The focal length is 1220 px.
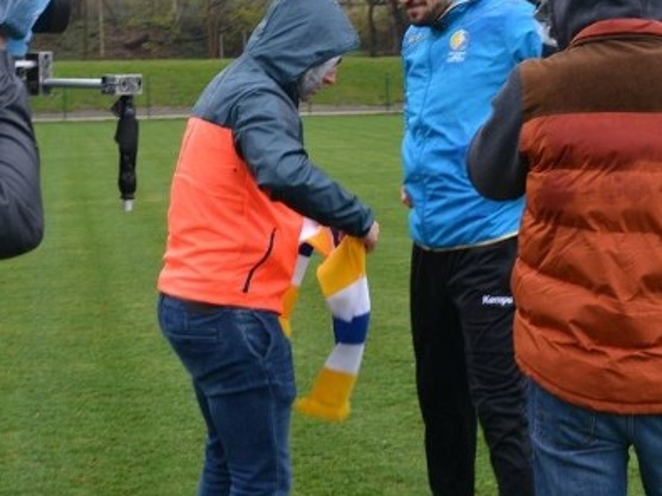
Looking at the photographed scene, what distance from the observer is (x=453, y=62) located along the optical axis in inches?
163

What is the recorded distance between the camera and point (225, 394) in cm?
351

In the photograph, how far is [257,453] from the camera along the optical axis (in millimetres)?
3514

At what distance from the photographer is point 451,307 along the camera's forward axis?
167 inches

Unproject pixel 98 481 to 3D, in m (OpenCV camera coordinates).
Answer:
(-1.02, 1.03, 5.36)

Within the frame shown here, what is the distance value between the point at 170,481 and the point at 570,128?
3.25 metres

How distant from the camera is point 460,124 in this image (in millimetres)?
4109

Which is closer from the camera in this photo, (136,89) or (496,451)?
(136,89)

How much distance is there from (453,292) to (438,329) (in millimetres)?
247

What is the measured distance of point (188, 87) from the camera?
42.6 meters

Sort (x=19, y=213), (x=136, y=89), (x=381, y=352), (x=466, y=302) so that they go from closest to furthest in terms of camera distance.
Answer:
(x=19, y=213), (x=136, y=89), (x=466, y=302), (x=381, y=352)

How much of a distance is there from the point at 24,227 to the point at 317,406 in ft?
7.59

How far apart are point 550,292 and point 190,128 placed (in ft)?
4.28

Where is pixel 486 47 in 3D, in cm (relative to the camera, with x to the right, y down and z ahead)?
(52, -67, 409)

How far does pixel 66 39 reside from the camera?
62.0 m

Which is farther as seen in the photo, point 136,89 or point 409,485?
point 409,485

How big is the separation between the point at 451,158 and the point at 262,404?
1118 mm

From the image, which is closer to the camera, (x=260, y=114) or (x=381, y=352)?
(x=260, y=114)

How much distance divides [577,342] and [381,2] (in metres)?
54.7

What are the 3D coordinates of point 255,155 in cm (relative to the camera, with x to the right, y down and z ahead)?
(-21, -26, 338)

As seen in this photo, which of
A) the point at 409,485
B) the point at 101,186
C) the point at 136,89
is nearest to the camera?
the point at 136,89

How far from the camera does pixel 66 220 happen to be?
13734 mm

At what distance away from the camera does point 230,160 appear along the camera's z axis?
3.50 metres
